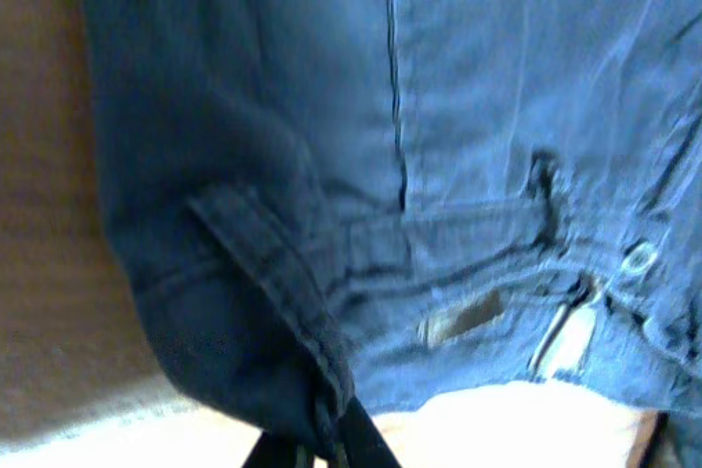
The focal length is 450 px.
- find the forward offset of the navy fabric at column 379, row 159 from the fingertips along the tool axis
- approx. 5 centimetres
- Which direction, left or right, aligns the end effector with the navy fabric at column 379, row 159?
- right
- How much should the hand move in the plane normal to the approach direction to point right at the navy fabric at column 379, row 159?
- right 2 centimetres; up 4 centimetres
